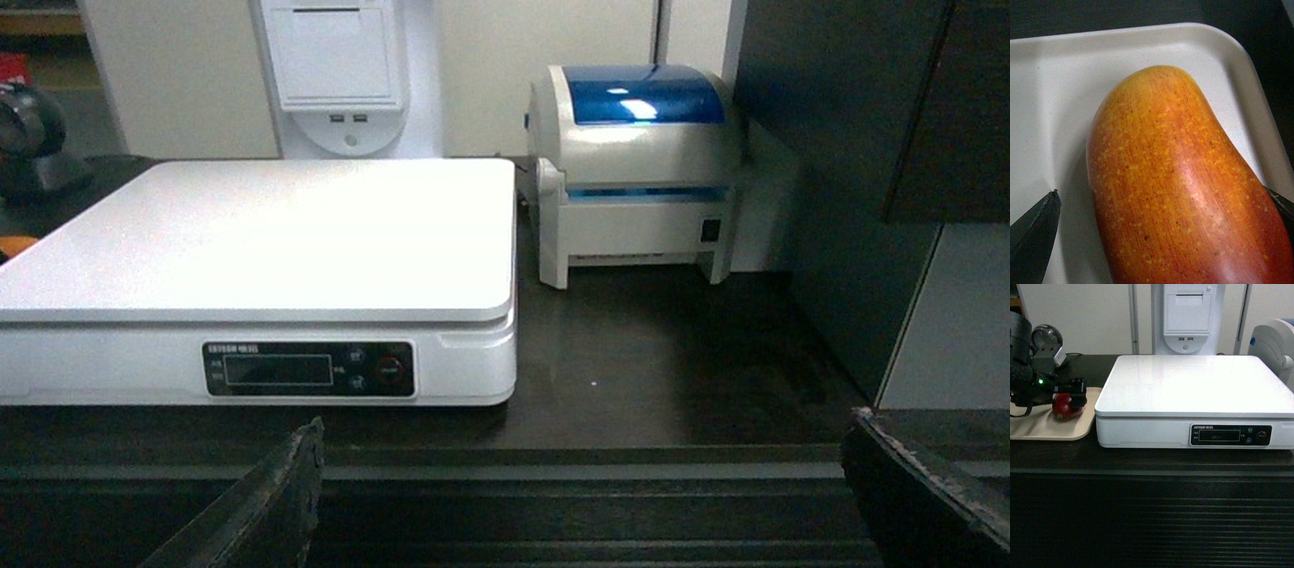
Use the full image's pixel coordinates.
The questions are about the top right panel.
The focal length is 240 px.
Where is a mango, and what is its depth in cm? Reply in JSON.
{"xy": [1176, 189], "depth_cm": 6.3}
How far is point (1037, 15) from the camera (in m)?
0.142
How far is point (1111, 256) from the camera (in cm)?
7.0
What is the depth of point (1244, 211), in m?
0.065
